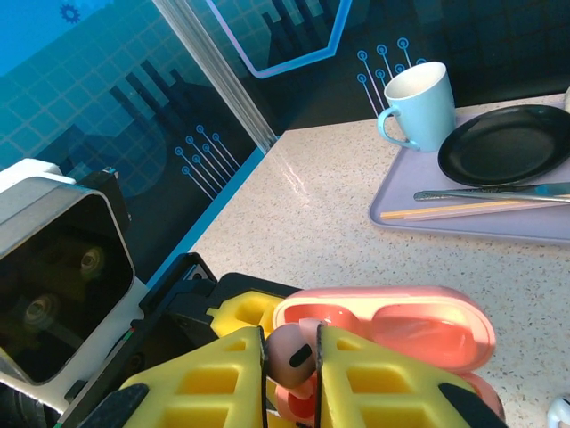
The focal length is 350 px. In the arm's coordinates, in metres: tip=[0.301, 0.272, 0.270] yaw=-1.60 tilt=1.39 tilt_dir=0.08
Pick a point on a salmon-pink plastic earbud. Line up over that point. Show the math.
Salmon-pink plastic earbud: pixel (289, 356)
Where the gripper would land: (291, 347)
Error right in the image ≈ 0.004 m
Error up in the image ≈ -0.008 m
Image right, in the arm's axes = (cos(yaw), sin(yaw)) = (cos(-1.60), sin(-1.60)) = (-0.029, -1.000)
Image up, in the arm's axes = (-sin(yaw), cos(yaw)) = (1.000, -0.029)
Move = error right × image right + error up × image up = 0.004 × (-0.029, -1.000) + (-0.008) × (1.000, -0.029) = (-0.008, -0.004) m
Target = tip + move = (0.301, 0.272) + (-0.008, -0.004) = (0.293, 0.268) m
Distance to move = √((-0.008)² + (-0.004)²) = 0.009 m
Lined up before moving (within 0.02 m)? 0.009 < 0.02, so yes
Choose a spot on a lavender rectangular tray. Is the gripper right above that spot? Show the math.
Lavender rectangular tray: pixel (419, 183)
Where the gripper would land: (291, 347)
Error right in the image ≈ 0.066 m
Error up in the image ≈ 0.356 m
Image right, in the arm's axes = (cos(yaw), sin(yaw)) = (cos(-1.60), sin(-1.60)) = (-0.029, -1.000)
Image up, in the arm's axes = (-sin(yaw), cos(yaw)) = (1.000, -0.029)
Move = error right × image right + error up × image up = 0.066 × (-0.029, -1.000) + 0.356 × (1.000, -0.029) = (0.354, -0.076) m
Target = tip + move = (0.301, 0.272) + (0.354, -0.076) = (0.655, 0.196) m
Distance to move = √(0.354² + (-0.076)²) = 0.362 m
Lined up (within 0.02 m)? 0.362 ≥ 0.02, so no
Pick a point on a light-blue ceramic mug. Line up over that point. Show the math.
Light-blue ceramic mug: pixel (419, 106)
Where the gripper would land: (291, 347)
Error right in the image ≈ 0.105 m
Error up in the image ≈ 0.395 m
Image right, in the arm's axes = (cos(yaw), sin(yaw)) = (cos(-1.60), sin(-1.60)) = (-0.029, -1.000)
Image up, in the arm's axes = (-sin(yaw), cos(yaw)) = (1.000, -0.029)
Move = error right × image right + error up × image up = 0.105 × (-0.029, -1.000) + 0.395 × (1.000, -0.029) = (0.392, -0.116) m
Target = tip + move = (0.301, 0.272) + (0.392, -0.116) = (0.693, 0.156) m
Distance to move = √(0.392² + (-0.116)²) = 0.409 m
Lined up before moving (within 0.02 m)? 0.409 ≥ 0.02, so no
